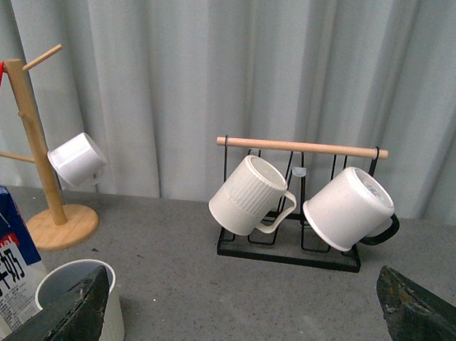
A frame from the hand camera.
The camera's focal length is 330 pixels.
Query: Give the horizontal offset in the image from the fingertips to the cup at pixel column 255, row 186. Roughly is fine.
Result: 2 in right or so.
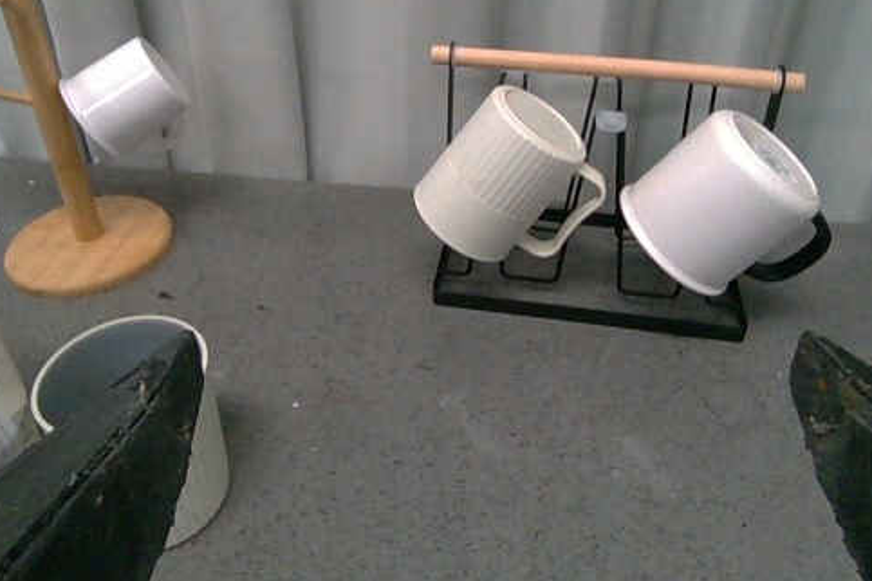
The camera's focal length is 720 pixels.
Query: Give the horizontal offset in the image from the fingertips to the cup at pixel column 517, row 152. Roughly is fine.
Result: 2 in right or so.
